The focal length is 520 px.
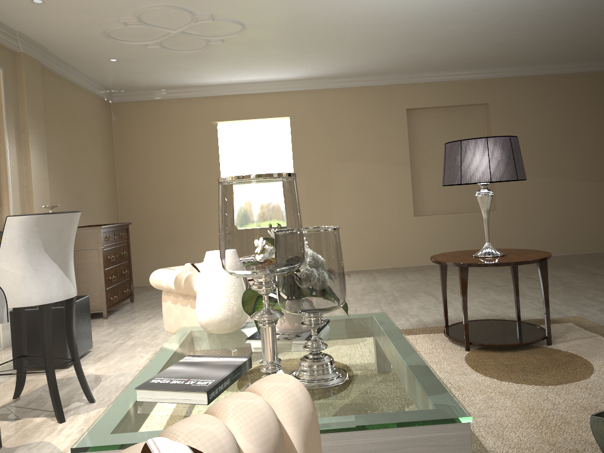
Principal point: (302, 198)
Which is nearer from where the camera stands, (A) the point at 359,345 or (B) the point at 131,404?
(A) the point at 359,345

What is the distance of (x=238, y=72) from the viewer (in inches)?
229

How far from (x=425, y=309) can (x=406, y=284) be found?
3.87 ft

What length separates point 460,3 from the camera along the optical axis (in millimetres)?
4108

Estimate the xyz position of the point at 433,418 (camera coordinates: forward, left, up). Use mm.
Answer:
(5555, -1402, -2339)

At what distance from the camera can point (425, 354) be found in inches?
114

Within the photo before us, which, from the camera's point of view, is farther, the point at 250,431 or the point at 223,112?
the point at 223,112

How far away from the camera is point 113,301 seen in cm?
475

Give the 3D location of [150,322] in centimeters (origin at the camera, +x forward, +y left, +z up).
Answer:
(426, 124, -102)

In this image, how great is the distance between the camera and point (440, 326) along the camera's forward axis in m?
3.44

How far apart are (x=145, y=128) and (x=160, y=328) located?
3107 mm

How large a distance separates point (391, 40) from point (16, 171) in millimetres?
3476

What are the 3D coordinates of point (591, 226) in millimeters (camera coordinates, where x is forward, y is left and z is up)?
(6475, -3586, -351)

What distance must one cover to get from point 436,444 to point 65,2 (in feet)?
11.7

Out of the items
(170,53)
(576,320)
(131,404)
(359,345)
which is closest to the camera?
(576,320)

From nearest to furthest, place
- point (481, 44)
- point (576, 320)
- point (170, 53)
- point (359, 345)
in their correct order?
1. point (576, 320)
2. point (170, 53)
3. point (481, 44)
4. point (359, 345)

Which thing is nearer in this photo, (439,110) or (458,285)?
(458,285)

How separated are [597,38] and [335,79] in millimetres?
2843

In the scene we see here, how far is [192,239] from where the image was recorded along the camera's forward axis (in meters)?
6.40

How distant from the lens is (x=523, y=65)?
21.1ft

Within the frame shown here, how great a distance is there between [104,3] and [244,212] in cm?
287

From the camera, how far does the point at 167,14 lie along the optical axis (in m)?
3.92

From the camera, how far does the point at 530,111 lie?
6468 mm
